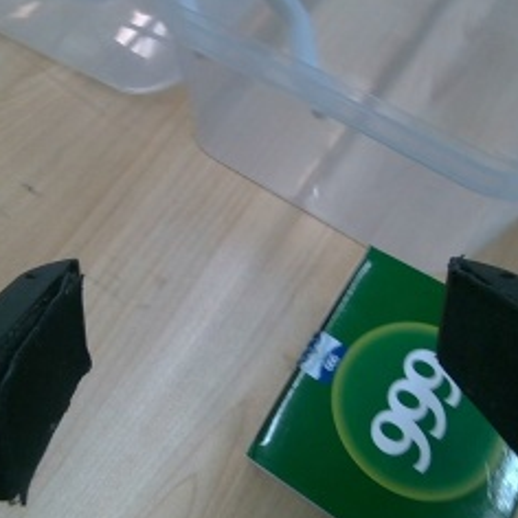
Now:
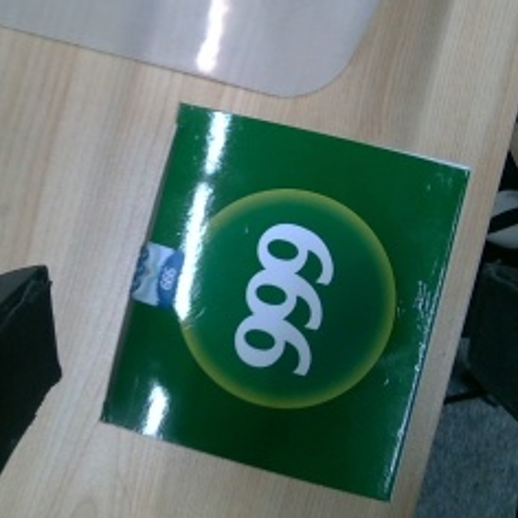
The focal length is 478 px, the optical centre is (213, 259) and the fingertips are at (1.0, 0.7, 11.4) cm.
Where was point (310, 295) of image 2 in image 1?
[438, 409]
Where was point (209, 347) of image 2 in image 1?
[350, 424]
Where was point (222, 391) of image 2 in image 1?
[351, 463]
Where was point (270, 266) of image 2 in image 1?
[411, 378]
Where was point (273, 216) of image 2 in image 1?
[421, 342]
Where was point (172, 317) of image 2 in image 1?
[327, 392]
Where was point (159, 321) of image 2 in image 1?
[316, 392]
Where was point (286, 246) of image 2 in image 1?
[426, 367]
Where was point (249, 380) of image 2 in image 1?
[375, 461]
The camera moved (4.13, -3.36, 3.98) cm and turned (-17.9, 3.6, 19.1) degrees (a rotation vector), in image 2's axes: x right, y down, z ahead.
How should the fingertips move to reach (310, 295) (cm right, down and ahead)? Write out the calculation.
In image 1: (438, 409)
Lens distortion: small
With the camera's turn undone = (438, 409) rotated by (17.9, -3.6, -19.1) degrees = (408, 184)
Parallax in y = 184 - 295 = -111 px
Pixels from centre = 184 - 259 = -75 px
Depth = (focal length × move down - pixels from centre × move ahead) / parallax = (478 × (-3.36) - (-75) × 3.98) / (-111) = (-1606.08 - (-298.5)) / (-111) = -1307.58 / (-111) = 11.8 cm
Right of the camera = (x - centre x) × depth / focal length = (310 - 213) × 11.8 / 478 = 2.4 cm
Down from the camera = (y - centre y) × depth / focal length = (295 - 259) × 11.8 / 478 = 0.9 cm
From the fingertips = (right, down, depth) - fingertips = (2.4, 0.9, 11.8) - (1.0, 0.7, 11.4) = (1.4, 0.2, 0.4) cm
If I closed now, would that point be between the fingertips? yes
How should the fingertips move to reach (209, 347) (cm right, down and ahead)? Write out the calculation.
In image 1: (350, 424)
Lens distortion: small
With the camera's turn undone = (350, 424) rotated by (17.9, -3.6, -19.1) degrees = (333, 225)
Parallax in x = 333 - 209 = 124 px
Pixels from centre = 333 - 213 = 120 px
Depth = (focal length × move right - pixels from centre × move ahead) / parallax = (478 × 4.13 - 120 × 3.98) / 124 = (1974.14 - 477.6) / 124 = 1496.54 / 124 = 12.1 cm
Right of the camera = (x - centre x) × depth / focal length = (209 - 213) × 12.1 / 478 = -0.1 cm
Down from the camera = (y - centre y) × depth / focal length = (347 - 259) × 12.1 / 478 = 2.2 cm
From the fingertips = (right, down, depth) - fingertips = (-0.1, 2.2, 12.1) - (1.0, 0.7, 11.4) = (-1.1, 1.5, 0.7) cm
If I closed now, would that point be between the fingertips? maybe
